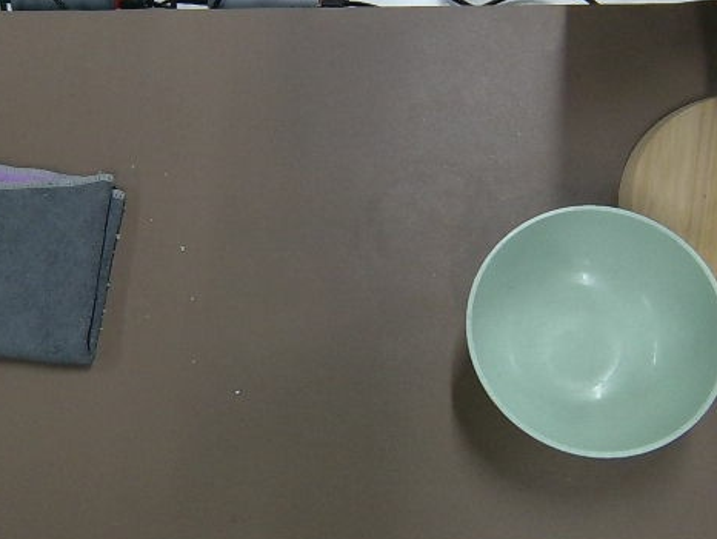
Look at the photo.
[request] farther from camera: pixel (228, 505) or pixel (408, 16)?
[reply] pixel (408, 16)
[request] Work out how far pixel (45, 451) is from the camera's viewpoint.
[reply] approx. 437 mm
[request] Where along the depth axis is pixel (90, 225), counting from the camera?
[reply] approx. 462 mm
